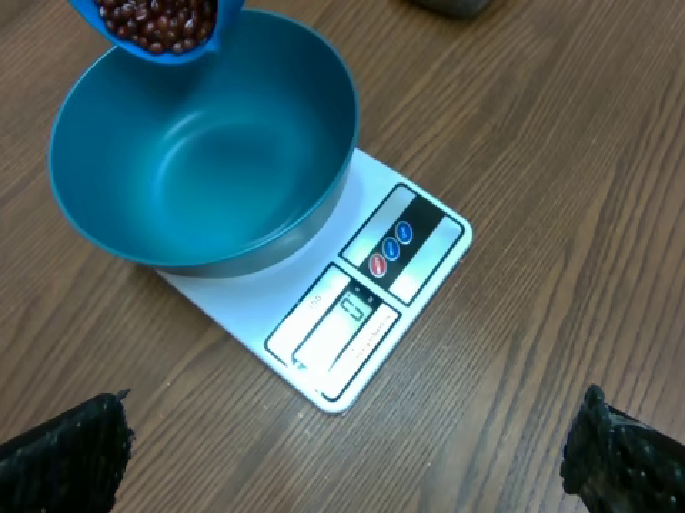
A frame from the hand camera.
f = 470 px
(1) Let me check the distance from the spot at (467, 401) to the spot at (445, 71). In cm, please. Roughly is fine.
Solution: Approx. 26 centimeters.
(2) The spot at (400, 442) nearer to the lens than the spot at (445, 71)?
Solution: Yes.
(3) Estimate the distance that separates the spot at (110, 345) and the spot at (572, 381). In cm, please. Roughly is fine.
Solution: Approx. 30 centimeters.
(4) Does the spot at (565, 250) lie beyond 65 centimeters of the camera?
Solution: No.
(5) What's the distance from my viewpoint to the spot at (572, 381) (cm)? Roughly is fine.
Solution: Approx. 27 centimeters.
